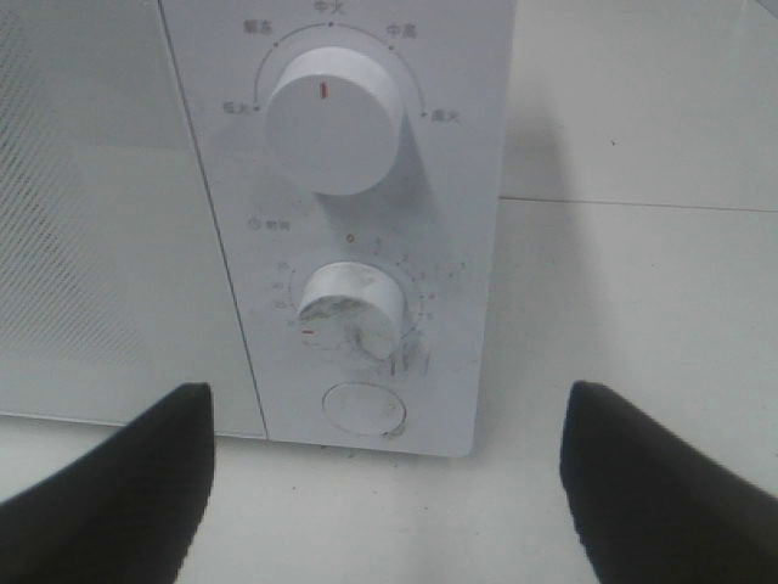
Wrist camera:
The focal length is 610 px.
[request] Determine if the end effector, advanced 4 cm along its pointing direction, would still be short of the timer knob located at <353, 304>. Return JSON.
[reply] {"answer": true}
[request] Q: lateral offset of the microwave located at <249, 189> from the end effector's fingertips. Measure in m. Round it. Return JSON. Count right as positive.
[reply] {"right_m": -0.04}
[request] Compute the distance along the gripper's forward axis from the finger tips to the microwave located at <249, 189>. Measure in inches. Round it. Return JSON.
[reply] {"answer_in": 4}
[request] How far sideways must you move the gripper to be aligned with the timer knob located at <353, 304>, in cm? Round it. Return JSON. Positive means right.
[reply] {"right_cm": -1}
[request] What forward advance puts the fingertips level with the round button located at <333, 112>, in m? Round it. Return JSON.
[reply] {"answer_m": 0.06}
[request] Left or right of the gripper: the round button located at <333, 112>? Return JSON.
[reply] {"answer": "left"}
